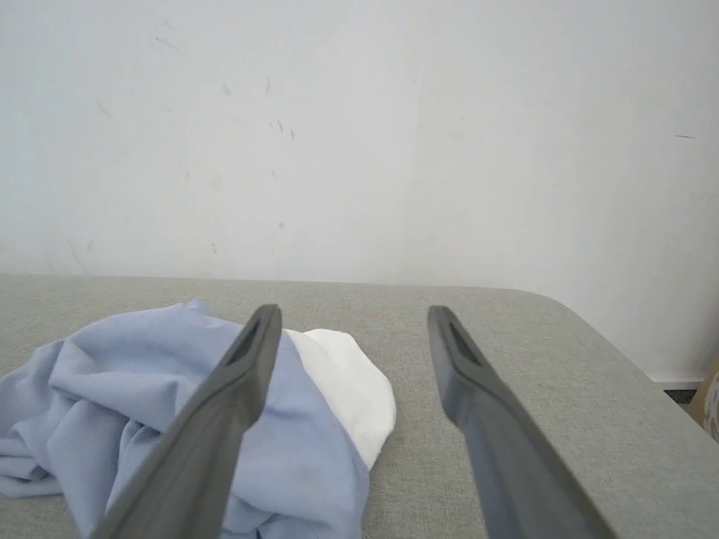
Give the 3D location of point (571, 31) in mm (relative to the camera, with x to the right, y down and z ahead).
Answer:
(310, -349, 527)

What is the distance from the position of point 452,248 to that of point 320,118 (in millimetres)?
321

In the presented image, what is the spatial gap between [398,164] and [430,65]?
0.15 meters

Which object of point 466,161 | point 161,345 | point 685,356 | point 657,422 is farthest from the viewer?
point 685,356

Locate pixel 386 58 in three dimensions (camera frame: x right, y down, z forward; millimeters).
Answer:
(39, -314, 544)

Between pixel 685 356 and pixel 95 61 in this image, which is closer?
pixel 95 61

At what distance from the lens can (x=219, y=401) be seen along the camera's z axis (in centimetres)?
7.7

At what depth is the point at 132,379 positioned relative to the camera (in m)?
0.23

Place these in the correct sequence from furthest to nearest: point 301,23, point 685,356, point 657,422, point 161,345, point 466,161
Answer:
point 685,356, point 466,161, point 301,23, point 657,422, point 161,345

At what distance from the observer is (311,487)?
189 mm

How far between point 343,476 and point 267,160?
0.52 meters

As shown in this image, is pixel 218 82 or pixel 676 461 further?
pixel 218 82

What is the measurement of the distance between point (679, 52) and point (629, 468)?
2.012ft

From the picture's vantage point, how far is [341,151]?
60.1cm

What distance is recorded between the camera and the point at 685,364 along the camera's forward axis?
777mm

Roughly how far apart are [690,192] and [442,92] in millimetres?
468

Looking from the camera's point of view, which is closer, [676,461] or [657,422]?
[676,461]

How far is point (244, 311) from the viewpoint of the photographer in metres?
0.43

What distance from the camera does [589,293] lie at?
710mm

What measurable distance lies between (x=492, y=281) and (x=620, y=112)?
13.43 inches

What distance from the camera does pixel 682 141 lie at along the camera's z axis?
0.59 metres

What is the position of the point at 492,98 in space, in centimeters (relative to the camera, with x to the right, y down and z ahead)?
(20.5, -26.5, 56.7)

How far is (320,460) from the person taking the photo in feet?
0.69
